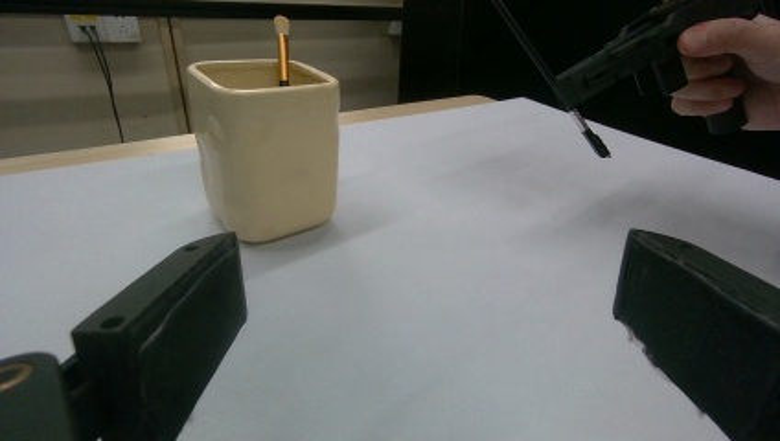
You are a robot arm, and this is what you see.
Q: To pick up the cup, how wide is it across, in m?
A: 0.093 meters.
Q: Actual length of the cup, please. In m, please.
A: 0.135 meters.
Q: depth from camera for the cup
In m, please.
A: 0.243 meters.
